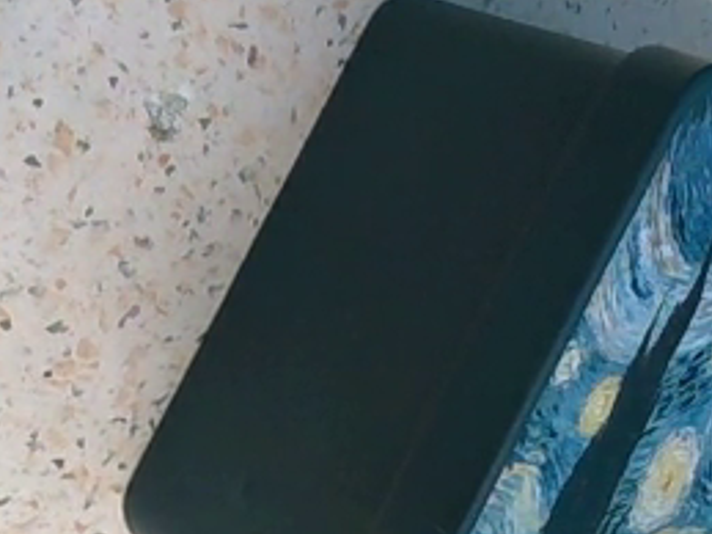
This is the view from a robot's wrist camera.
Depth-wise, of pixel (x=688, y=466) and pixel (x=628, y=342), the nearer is pixel (x=628, y=342).
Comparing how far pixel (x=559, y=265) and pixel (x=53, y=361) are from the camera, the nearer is pixel (x=559, y=265).
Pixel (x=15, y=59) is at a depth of 7 inches.
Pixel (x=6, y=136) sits 7 inches from the camera.
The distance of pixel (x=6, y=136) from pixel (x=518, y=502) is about 4 inches.
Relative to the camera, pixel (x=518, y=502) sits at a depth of 7 inches.
